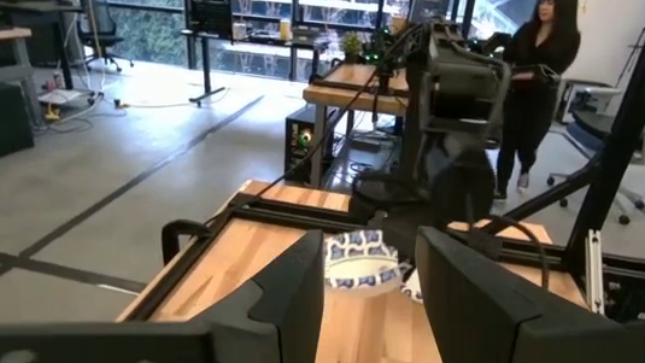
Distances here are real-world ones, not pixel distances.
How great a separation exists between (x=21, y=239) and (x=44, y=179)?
2.546ft

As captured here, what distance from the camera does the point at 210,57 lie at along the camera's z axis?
5.194m

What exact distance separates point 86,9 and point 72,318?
4238mm

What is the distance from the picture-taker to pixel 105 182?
2.804m

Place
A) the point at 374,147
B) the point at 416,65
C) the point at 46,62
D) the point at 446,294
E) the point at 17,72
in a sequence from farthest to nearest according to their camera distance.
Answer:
the point at 46,62 → the point at 17,72 → the point at 374,147 → the point at 416,65 → the point at 446,294

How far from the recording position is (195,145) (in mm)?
3522

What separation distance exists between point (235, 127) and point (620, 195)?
3.458 m

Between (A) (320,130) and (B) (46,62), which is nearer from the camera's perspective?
(A) (320,130)

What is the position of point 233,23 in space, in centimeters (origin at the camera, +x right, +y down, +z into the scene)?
(-98.6, -174.9, 431.8)

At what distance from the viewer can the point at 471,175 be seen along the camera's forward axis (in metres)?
0.346

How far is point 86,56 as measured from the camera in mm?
4840

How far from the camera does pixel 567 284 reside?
0.747 metres

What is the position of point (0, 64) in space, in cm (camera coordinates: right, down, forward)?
(-288.0, -104.8, 352.7)

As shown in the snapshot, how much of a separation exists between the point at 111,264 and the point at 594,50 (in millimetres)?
4848

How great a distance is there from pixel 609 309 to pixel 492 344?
0.934 meters

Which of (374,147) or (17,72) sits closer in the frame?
(374,147)

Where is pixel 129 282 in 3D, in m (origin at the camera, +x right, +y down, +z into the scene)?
(-0.929, 0.488, 1.901)

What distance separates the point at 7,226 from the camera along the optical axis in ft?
7.471

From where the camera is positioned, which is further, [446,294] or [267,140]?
[267,140]

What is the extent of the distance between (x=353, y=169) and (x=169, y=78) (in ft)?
12.066

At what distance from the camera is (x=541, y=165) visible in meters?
3.640

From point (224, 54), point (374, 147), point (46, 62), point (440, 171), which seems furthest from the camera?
point (224, 54)

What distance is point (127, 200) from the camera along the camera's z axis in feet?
8.521
